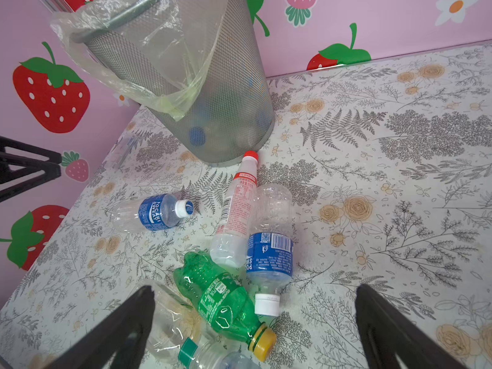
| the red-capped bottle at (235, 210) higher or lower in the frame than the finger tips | higher |
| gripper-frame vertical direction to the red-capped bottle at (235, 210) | down |
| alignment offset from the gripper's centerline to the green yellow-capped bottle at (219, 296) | left: 4.2cm and down: 14.9cm |
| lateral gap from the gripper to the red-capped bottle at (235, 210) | left: 2.7cm |
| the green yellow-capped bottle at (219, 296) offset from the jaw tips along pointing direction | 10.7cm |
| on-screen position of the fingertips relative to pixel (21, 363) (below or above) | above |
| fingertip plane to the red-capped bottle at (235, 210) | 20.2cm |
